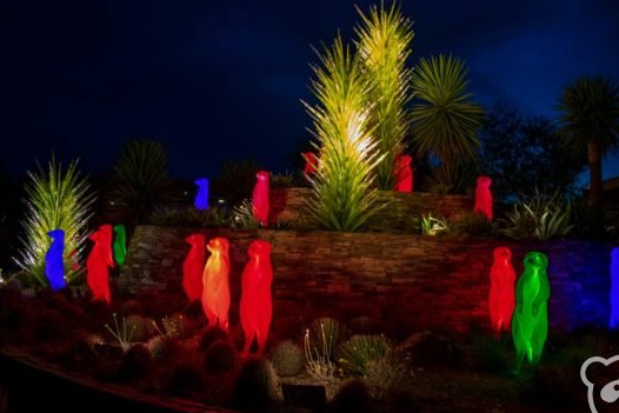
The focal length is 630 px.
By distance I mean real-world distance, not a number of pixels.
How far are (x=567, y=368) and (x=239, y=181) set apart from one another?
1234 centimetres

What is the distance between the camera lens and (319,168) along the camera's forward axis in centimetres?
989

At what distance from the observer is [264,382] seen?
5099 mm

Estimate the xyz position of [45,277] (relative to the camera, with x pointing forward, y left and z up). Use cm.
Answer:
(1221, 510, -136)

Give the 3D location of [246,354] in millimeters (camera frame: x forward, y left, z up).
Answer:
(6466, 643, -1515)

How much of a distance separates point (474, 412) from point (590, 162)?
1174 cm

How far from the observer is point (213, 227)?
1024cm

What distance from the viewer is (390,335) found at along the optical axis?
23.9 feet

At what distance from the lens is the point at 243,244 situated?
30.5 feet

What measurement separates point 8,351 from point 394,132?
7.80 m

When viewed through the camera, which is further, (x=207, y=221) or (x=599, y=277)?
(x=207, y=221)

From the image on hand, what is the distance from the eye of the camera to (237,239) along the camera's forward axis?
30.7 ft

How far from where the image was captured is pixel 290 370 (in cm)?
605

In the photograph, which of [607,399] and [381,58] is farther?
[381,58]

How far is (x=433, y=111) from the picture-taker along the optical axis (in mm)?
13389

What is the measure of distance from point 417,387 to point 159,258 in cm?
563

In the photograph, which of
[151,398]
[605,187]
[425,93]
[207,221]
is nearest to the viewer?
[151,398]

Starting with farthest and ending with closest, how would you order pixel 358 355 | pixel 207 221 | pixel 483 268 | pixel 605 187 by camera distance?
pixel 605 187 → pixel 207 221 → pixel 483 268 → pixel 358 355

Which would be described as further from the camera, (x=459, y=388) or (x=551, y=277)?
(x=551, y=277)

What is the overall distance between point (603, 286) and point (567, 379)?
11.1 feet

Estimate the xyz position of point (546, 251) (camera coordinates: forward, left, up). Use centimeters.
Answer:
(838, -316, -60)

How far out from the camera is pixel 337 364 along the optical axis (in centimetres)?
631

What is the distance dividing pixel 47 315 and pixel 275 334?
114 inches
